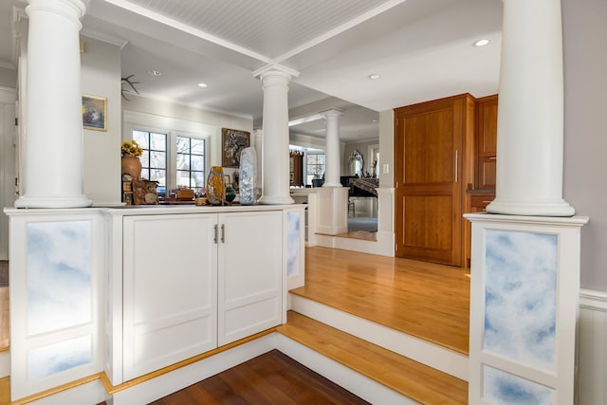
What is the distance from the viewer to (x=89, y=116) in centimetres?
294

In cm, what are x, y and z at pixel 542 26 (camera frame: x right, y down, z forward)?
(102, -75, 136)

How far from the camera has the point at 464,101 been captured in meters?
3.84

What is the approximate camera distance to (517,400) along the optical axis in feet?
4.54

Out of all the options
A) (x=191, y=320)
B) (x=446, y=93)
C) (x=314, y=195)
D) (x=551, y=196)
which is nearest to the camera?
(x=551, y=196)

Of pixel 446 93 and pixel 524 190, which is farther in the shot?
pixel 446 93

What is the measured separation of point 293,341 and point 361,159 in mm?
8072

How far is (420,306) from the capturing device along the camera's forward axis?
248 cm

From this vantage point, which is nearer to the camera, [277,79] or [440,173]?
[277,79]

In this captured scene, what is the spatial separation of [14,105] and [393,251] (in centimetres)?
538

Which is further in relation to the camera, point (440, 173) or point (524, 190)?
point (440, 173)

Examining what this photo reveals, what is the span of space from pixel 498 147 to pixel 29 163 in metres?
2.37

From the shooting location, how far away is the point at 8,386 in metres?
1.70

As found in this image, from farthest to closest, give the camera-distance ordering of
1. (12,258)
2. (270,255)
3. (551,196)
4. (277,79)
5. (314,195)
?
(314,195)
(277,79)
(270,255)
(12,258)
(551,196)

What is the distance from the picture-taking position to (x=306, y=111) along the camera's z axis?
5605mm

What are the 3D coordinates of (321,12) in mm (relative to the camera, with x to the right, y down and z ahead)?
(125, -1278, 2143)

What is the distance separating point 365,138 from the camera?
31.7ft

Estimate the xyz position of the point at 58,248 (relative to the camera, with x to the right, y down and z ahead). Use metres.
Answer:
(-1.30, 0.24, 1.69)

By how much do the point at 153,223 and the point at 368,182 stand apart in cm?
664

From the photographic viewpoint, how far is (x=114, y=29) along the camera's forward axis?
9.55 ft

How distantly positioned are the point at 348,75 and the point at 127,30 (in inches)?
84.3

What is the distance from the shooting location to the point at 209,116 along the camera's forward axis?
5.94 meters

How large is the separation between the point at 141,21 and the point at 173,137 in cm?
360
